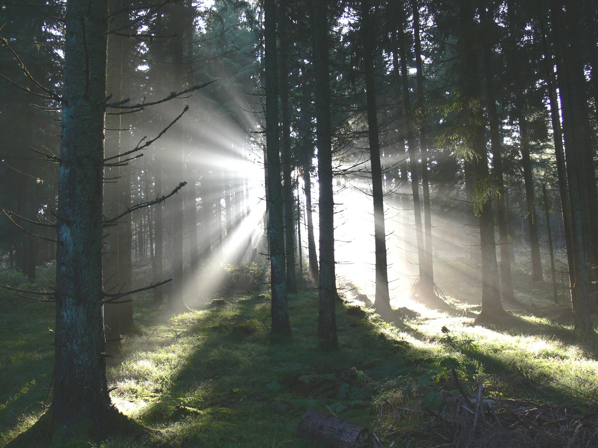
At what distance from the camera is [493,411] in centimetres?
313

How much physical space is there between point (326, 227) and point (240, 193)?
39.0 meters

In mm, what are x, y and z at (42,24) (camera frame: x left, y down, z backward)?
(10655, -8277, -13102)

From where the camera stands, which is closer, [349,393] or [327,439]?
[327,439]

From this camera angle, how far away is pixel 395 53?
13.9 metres

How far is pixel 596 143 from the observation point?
39.2ft

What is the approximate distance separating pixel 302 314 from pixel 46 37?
1285 cm

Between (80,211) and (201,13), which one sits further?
(201,13)

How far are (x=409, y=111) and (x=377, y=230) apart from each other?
4.09 meters

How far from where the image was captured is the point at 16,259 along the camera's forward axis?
80.0 ft

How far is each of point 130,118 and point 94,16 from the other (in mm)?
8740

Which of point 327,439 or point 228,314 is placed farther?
point 228,314

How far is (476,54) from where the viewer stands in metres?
9.12

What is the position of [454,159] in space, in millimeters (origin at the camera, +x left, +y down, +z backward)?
(-8810, -3625, -17844)

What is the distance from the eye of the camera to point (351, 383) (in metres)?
5.20

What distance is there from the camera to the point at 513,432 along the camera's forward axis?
2.90 m

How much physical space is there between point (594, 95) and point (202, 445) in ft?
51.0

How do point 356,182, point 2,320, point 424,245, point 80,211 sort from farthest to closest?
point 356,182
point 424,245
point 2,320
point 80,211

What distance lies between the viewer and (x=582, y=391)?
4.25 m

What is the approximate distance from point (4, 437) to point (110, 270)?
15.1 feet

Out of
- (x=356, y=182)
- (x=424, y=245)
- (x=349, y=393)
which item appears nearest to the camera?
(x=349, y=393)

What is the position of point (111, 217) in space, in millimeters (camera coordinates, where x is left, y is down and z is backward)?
(4574, -167, -7688)

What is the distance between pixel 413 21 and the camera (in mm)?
11773
